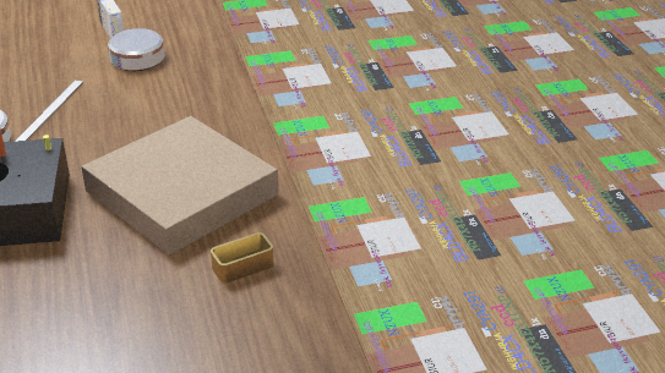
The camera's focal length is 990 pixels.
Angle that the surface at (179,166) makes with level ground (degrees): 0
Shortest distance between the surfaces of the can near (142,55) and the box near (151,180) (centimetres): 21.7
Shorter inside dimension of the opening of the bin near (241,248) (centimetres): 3.1
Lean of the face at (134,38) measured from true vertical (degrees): 90
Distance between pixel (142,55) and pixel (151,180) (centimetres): 35.4
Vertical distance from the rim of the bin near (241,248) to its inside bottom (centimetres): 2.4
